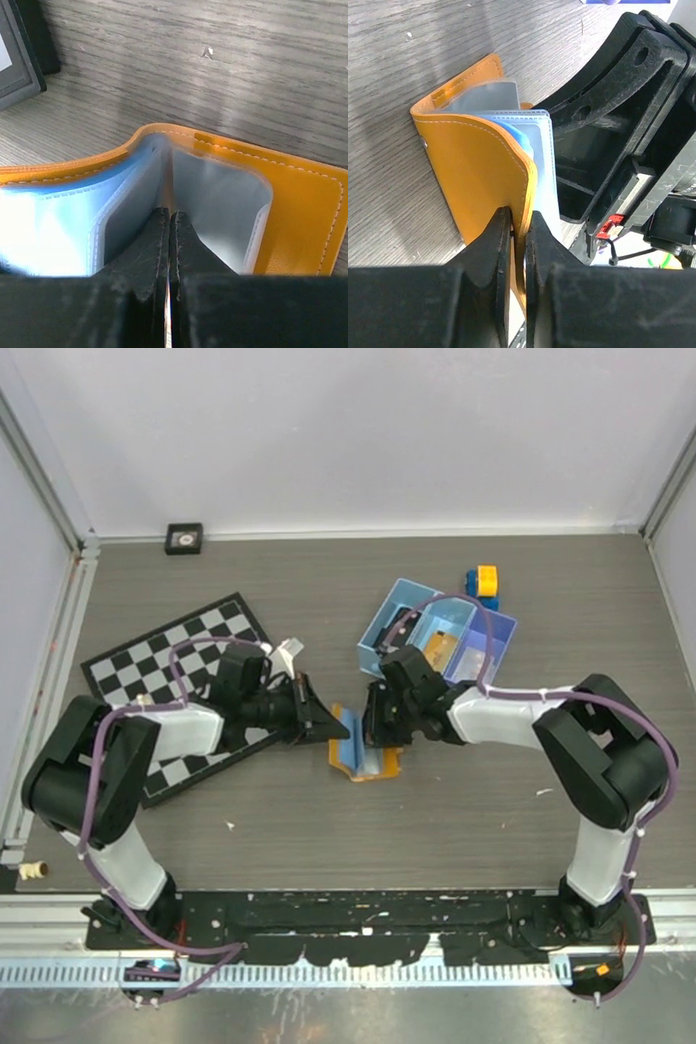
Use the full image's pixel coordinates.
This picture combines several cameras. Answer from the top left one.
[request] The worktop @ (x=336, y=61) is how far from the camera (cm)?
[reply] 10 centimetres.
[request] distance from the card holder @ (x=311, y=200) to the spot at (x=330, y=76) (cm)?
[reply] 4 centimetres.
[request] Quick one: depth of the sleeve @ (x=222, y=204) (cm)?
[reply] 13 centimetres.
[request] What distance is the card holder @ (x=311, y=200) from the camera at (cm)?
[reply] 12 centimetres.
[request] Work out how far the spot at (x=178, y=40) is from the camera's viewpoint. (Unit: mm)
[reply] 125 millimetres.
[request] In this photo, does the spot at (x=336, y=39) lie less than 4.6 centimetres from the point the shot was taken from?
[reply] No.
